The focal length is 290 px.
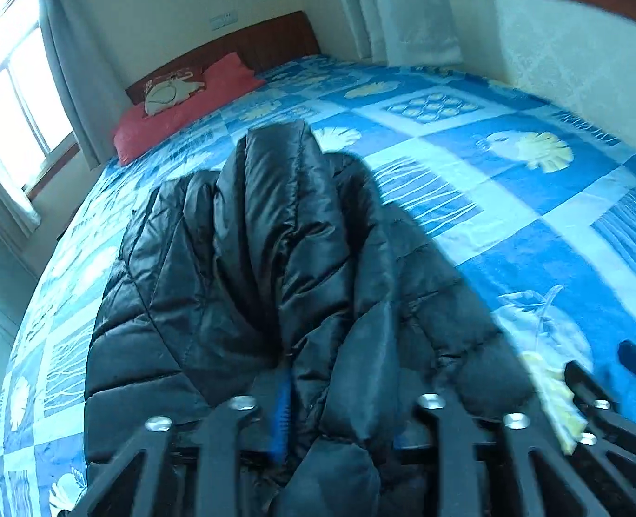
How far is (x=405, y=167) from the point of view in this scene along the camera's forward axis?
1.090 ft

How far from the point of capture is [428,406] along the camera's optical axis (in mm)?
68

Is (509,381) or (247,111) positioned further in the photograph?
(247,111)

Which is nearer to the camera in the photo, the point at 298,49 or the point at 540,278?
the point at 540,278

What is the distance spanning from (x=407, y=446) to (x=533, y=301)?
184mm

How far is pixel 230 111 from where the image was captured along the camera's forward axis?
0.939m

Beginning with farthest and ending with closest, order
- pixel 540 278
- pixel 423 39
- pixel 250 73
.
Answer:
pixel 250 73, pixel 423 39, pixel 540 278

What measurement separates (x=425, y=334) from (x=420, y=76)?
72.6cm

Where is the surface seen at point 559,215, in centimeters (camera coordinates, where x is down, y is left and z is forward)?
(-4.8, -24.2, 20.8)

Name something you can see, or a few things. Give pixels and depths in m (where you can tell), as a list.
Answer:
- blue patterned bedspread (520, 245): 0.205 m
- wooden headboard (260, 43): 1.297 m
- red pillow (181, 106): 1.111 m
- black puffer jacket (251, 255)
- window (14, 101)

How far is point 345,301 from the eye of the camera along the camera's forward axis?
0.436 feet

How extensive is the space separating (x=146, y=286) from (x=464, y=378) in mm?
206

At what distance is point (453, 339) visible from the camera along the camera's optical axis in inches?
4.90

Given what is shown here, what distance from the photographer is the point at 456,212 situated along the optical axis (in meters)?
0.255

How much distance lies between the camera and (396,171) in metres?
0.330

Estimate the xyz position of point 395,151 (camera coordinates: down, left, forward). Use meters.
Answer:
(-0.149, -0.105, 0.364)

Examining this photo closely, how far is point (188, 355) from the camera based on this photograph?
157 mm

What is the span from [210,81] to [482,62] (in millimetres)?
1227
